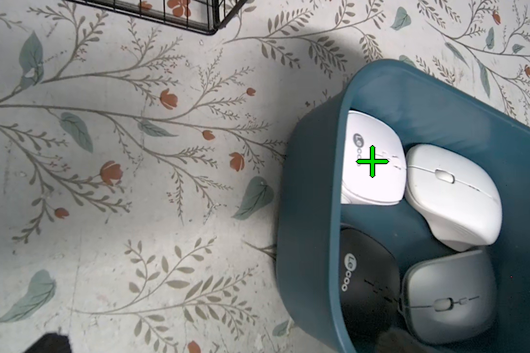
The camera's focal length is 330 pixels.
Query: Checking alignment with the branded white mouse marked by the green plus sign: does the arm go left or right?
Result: right
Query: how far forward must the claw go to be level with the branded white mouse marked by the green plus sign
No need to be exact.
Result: 13 cm
